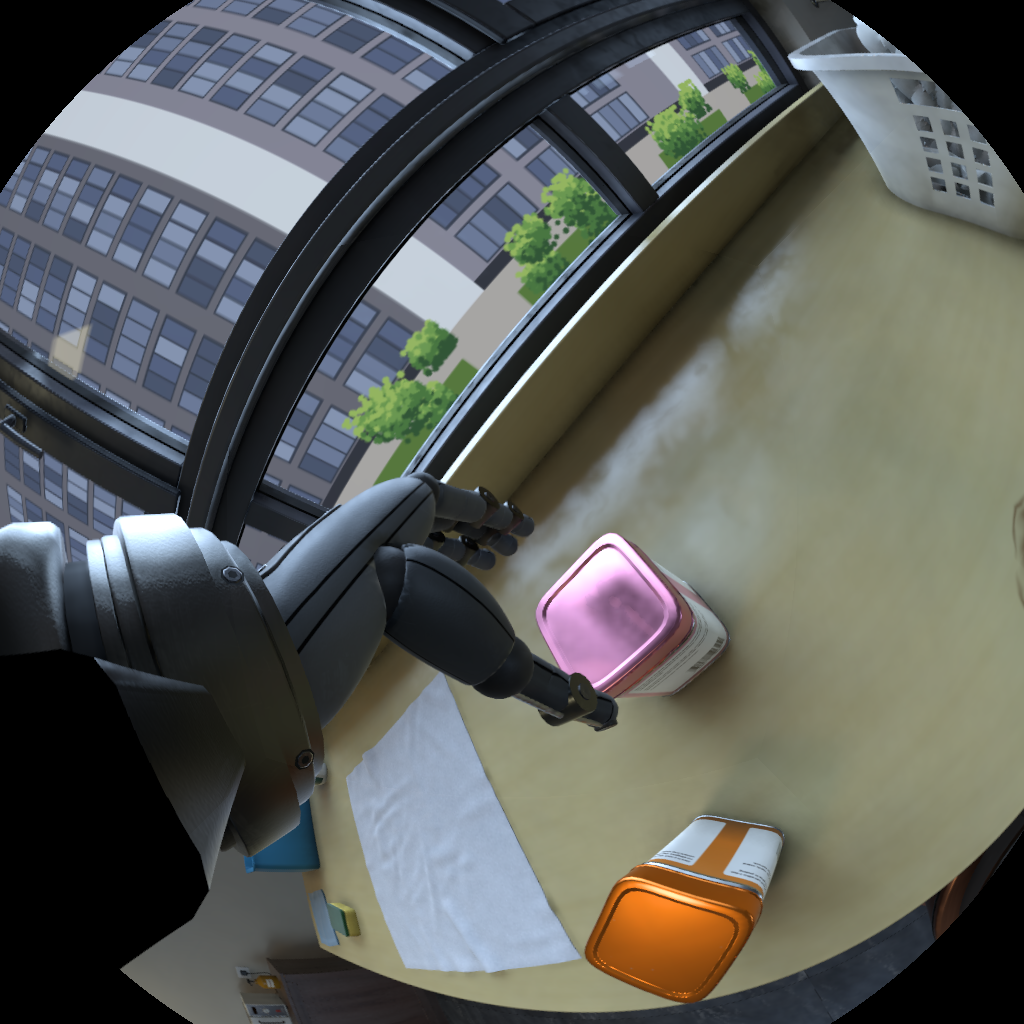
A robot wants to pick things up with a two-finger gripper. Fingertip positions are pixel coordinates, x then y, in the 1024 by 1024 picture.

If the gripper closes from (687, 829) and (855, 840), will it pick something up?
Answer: No

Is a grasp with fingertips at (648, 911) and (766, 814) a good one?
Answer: No

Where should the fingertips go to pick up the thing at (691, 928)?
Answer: [[627, 865], [778, 896]]

